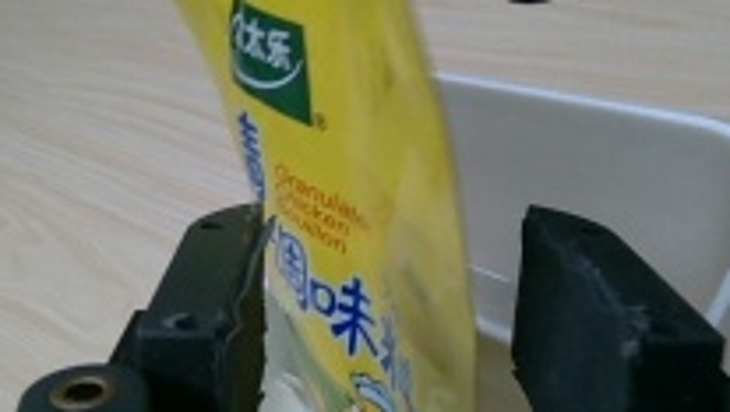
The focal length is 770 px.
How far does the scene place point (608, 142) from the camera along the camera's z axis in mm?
213

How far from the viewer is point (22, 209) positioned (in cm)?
43.1

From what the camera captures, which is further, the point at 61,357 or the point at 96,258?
the point at 96,258

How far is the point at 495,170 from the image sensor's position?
24.7 cm

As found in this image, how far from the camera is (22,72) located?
1.799 feet

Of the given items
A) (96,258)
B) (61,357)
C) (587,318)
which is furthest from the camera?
(96,258)

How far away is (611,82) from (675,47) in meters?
0.03

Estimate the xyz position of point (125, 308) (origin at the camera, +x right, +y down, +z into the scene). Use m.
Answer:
(-0.112, 0.047, 0.348)

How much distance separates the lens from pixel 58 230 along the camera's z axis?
406 millimetres

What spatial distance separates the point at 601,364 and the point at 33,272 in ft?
1.20

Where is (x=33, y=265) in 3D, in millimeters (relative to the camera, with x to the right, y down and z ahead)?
(-175, 32, 393)

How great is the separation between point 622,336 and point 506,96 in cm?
15.7

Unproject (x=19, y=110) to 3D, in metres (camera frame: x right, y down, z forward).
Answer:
(-0.238, -0.066, 0.511)

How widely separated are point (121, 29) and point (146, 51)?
0.05 metres

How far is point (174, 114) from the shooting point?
17.36 inches

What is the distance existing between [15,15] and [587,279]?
648 millimetres

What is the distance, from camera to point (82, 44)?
1.783 ft

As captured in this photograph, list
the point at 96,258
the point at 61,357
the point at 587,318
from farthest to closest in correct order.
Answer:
the point at 96,258 → the point at 61,357 → the point at 587,318

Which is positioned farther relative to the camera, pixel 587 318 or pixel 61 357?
pixel 61 357

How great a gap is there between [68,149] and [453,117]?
29.8cm

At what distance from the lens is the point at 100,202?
40.8 centimetres

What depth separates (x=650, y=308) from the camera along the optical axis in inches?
3.02
